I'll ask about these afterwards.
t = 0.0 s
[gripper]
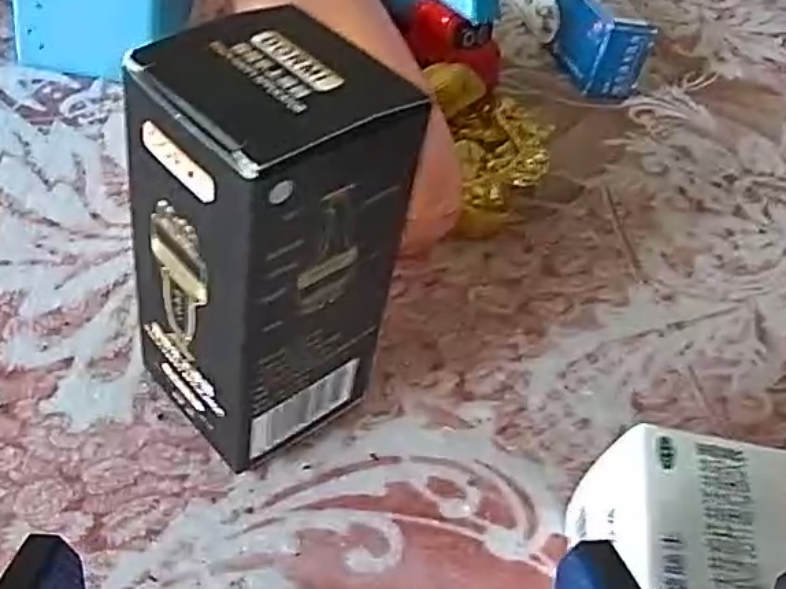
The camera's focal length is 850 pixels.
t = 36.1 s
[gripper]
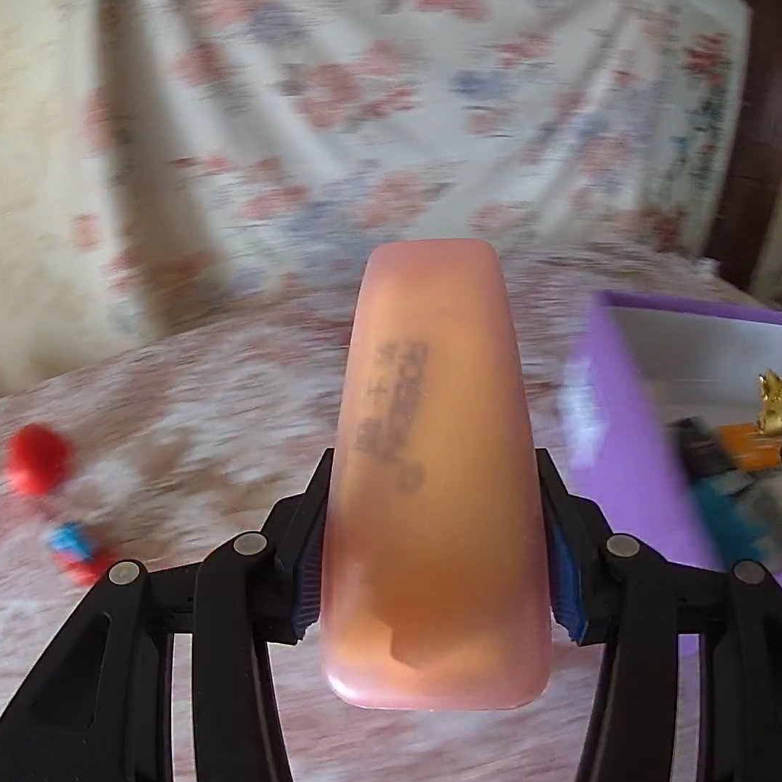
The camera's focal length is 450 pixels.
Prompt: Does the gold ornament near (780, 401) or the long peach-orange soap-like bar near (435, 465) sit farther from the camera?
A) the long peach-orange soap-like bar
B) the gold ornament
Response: B

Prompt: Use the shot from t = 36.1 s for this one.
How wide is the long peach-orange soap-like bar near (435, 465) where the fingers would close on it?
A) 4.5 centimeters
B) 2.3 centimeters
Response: A

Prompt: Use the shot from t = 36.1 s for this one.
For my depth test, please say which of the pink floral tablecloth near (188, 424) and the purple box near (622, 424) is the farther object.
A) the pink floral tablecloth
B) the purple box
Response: A

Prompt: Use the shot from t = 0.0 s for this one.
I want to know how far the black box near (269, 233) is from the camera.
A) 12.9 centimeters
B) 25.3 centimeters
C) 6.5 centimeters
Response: A

